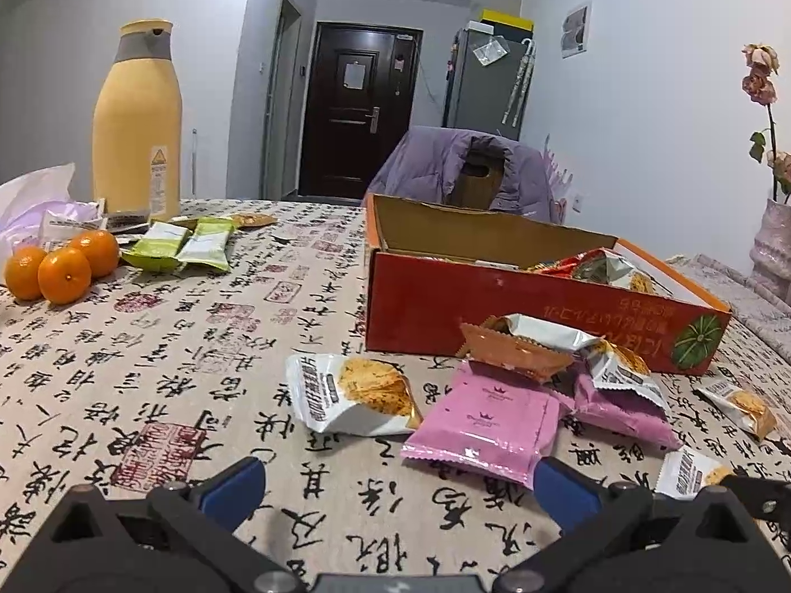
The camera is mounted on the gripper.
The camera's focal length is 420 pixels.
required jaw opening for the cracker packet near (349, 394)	6 cm.
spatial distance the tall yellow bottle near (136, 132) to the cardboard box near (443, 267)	48 cm.
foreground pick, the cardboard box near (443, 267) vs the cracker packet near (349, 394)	The cracker packet.
